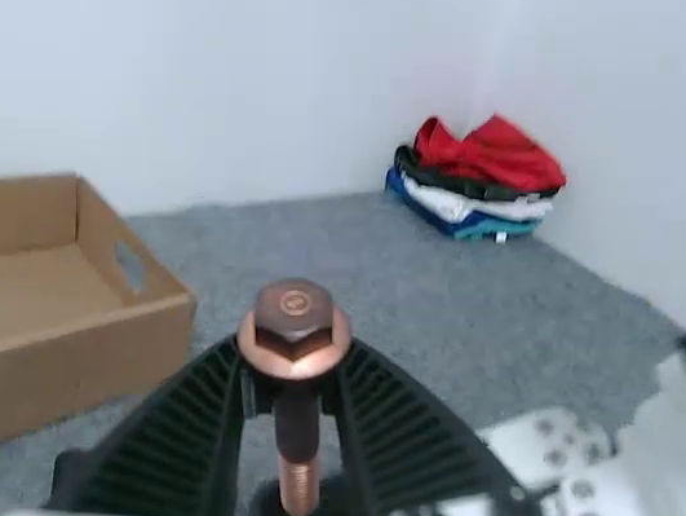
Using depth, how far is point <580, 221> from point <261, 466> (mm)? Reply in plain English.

A string stretched from point <580, 221> to point <261, 466> would measure 533 millimetres.

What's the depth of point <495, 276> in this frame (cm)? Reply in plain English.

The camera sees point <495, 276> at a depth of 64 centimetres.

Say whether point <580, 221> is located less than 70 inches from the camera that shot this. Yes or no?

Yes.

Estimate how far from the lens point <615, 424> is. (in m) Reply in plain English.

Relative to the camera, point <615, 424> sits at a depth of 0.48 metres.

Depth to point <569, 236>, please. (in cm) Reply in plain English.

The camera is separated from point <569, 236> by 74 centimetres.

